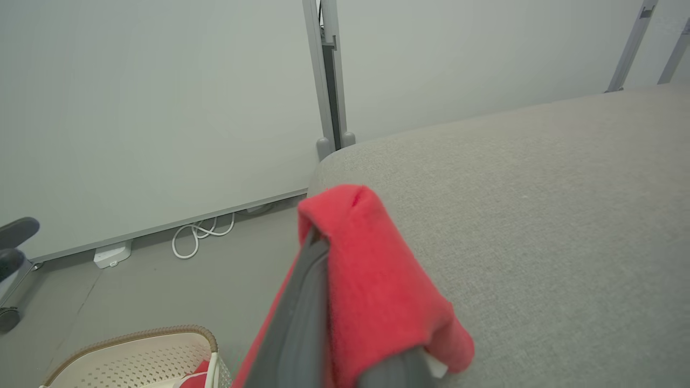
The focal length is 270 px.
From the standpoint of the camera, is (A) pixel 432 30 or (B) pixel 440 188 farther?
(A) pixel 432 30

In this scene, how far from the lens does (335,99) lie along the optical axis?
0.731 m

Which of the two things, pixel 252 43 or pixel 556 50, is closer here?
pixel 252 43

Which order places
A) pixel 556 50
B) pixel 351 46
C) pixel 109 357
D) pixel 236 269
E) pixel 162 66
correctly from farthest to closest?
pixel 556 50 → pixel 236 269 → pixel 351 46 → pixel 162 66 → pixel 109 357

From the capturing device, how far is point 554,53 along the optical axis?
2.659ft

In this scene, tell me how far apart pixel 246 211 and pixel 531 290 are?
86.4 centimetres

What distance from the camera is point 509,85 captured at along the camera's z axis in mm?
840

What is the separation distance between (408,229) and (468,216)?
0.068 meters

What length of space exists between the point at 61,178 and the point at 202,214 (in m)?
0.346

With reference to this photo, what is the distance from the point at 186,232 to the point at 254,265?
1.025 feet

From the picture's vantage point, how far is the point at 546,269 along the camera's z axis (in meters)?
0.228

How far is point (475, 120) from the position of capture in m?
0.519

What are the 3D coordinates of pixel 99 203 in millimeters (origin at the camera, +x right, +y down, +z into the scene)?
(-664, 32, 699)

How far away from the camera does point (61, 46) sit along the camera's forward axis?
0.501 m

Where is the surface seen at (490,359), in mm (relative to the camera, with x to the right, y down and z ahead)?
(107, 121, 186)

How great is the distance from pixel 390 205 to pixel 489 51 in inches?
27.92

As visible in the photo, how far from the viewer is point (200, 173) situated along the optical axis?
735mm

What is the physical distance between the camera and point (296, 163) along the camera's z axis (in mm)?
802

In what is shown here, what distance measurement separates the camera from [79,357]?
1.357 feet

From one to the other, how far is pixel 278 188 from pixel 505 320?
28.38 inches

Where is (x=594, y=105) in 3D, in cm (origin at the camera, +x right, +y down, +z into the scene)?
(49.0, -16.8, 49.1)

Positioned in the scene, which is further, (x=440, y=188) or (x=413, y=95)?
(x=413, y=95)

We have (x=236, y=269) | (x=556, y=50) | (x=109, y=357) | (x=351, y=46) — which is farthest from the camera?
(x=556, y=50)
